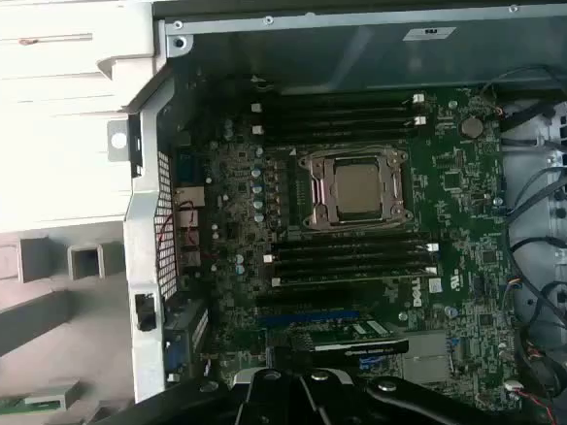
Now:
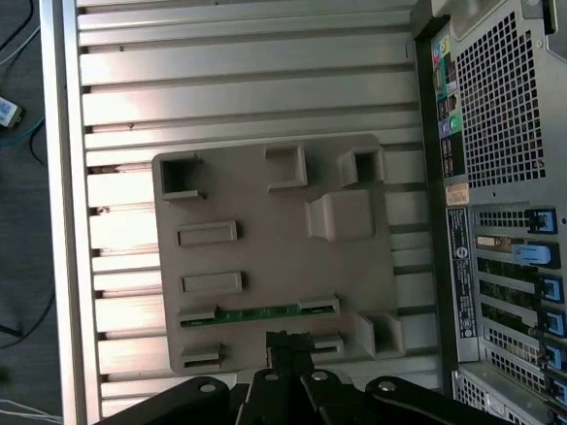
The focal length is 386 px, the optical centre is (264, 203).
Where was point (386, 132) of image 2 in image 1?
hidden
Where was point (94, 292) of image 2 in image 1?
out of view
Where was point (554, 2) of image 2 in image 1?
[142, 145]
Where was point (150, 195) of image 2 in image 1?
out of view
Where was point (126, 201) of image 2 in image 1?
out of view
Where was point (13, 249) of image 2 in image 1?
out of view
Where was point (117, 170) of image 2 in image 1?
out of view
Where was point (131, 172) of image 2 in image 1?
out of view
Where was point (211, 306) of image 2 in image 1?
out of view
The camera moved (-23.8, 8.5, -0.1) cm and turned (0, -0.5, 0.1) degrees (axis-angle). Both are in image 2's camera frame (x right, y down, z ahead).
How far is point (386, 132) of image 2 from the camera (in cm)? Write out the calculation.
In image 1: hidden, so can't triangulate
Depth ≈ 37.4 cm
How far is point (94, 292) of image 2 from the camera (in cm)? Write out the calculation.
In image 1: out of view, so can't triangulate
Depth ≈ 36.8 cm
